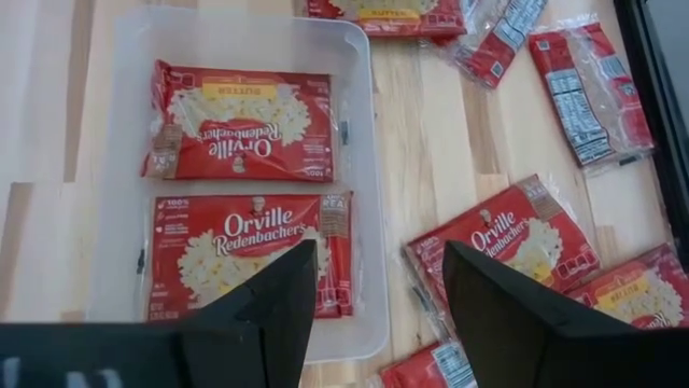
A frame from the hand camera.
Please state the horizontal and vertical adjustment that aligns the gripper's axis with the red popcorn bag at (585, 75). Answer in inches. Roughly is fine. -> right 10, up 2
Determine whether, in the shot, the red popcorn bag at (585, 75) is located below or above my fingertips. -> above
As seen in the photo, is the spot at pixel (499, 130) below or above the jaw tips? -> above
